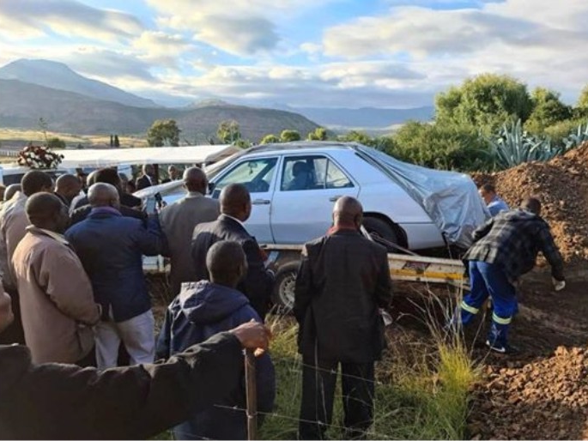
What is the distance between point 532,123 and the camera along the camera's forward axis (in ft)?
87.8

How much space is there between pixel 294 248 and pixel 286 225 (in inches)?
30.0

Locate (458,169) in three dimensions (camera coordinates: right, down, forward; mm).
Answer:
(4993, -1547, 17731)

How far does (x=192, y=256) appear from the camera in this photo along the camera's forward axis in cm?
415

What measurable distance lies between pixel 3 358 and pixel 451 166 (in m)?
17.6

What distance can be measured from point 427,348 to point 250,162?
3.18 m

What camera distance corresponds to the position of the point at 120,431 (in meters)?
1.78

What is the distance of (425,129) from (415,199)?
13.6 m

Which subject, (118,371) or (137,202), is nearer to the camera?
(118,371)

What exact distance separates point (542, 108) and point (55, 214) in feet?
101

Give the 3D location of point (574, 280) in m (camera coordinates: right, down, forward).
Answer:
(3.87, 0.83, 8.07)

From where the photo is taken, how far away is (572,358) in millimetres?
4932

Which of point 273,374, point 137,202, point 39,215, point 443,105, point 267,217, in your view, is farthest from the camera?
point 443,105

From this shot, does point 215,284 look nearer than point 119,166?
Yes

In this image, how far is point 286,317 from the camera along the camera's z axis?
6324 mm

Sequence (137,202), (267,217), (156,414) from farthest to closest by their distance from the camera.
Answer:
(267,217)
(137,202)
(156,414)

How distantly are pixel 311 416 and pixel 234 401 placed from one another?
1330mm

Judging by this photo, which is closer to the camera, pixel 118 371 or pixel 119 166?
pixel 118 371

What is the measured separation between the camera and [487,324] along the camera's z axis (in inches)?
257

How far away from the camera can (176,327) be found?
2979mm

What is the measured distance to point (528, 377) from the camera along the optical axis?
16.0 ft

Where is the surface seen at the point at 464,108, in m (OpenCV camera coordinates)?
(9.36, -6.14, 32.09)

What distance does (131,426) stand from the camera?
1794 mm
